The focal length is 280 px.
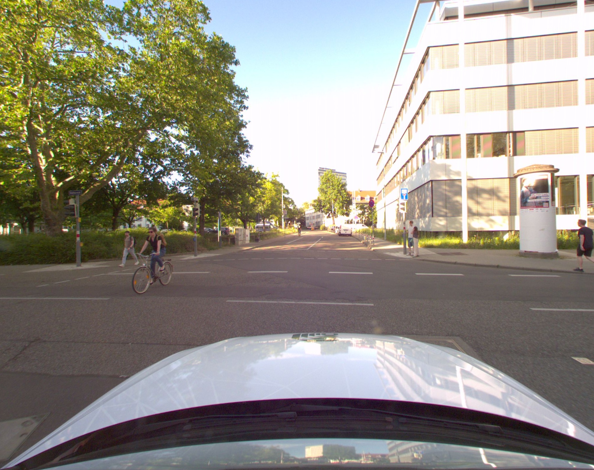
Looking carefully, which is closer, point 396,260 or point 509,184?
point 396,260

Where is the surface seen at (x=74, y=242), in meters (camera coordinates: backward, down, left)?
(-15.57, 0.40, 11.68)

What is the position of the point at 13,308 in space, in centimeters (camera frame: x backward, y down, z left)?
(-646, 155, 604)

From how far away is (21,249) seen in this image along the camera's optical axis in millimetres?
14796

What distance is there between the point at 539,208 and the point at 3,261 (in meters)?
25.7

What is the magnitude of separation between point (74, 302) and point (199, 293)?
271 cm

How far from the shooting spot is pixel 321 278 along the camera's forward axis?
850 centimetres

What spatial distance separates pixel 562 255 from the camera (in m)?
12.1

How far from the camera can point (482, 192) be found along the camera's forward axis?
22553mm

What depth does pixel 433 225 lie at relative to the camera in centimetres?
2323

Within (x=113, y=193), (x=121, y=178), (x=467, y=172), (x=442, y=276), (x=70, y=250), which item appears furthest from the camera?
(x=113, y=193)

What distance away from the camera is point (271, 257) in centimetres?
1509

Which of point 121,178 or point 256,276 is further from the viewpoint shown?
point 121,178

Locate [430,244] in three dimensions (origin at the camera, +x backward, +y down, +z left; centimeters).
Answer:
(-1786, 60, -861)

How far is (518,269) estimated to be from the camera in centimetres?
976

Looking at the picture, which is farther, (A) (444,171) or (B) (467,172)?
(A) (444,171)

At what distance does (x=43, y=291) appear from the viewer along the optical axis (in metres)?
8.24

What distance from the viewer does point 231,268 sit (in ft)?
37.8

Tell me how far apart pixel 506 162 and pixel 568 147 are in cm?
476

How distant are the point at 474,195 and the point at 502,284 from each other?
18.7 meters

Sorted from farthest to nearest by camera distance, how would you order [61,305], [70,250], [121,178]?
[121,178], [70,250], [61,305]

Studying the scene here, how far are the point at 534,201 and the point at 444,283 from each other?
875cm

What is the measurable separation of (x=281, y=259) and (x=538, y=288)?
980cm
